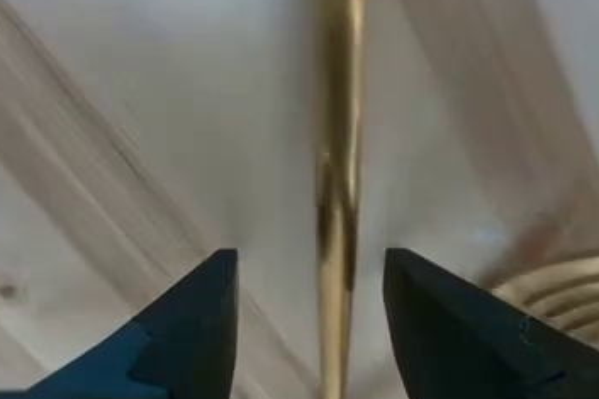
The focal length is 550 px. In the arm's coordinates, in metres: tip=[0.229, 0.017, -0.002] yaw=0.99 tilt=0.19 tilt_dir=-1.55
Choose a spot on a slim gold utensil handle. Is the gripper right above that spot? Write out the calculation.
Slim gold utensil handle: at (338, 136)
Spot straight below the gripper: (327, 267)
Error right in the picture ≈ 0.000 m
Error up in the picture ≈ 0.029 m
Picture right, in the arm's axes = (cos(yaw), sin(yaw)) = (cos(0.99), sin(0.99)) = (0.549, 0.836)
Picture up, in the arm's axes = (-sin(yaw), cos(yaw)) = (-0.836, 0.549)
Move = error right × picture right + error up × picture up = 0.000 × (0.549, 0.836) + 0.029 × (-0.836, 0.549) = (-0.024, 0.016) m
Goal = tip + move = (0.229, 0.017) + (-0.024, 0.016) = (0.205, 0.033) m
Distance to move = √((-0.024)² + 0.016²) = 0.029 m
Lined up (within 0.02 m)? 0.029 ≥ 0.02, so no
